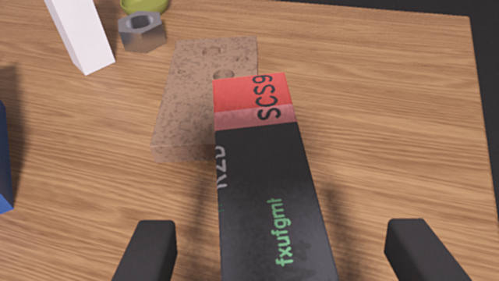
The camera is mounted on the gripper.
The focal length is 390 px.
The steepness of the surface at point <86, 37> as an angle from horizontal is 90°.
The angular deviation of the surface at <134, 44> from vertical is 0°.
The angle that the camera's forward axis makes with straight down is 44°.
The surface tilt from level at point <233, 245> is 0°.
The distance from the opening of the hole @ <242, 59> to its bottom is 0.3 cm.
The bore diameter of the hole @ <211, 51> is 1.5 cm.
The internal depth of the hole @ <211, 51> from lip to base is 0.5 cm.
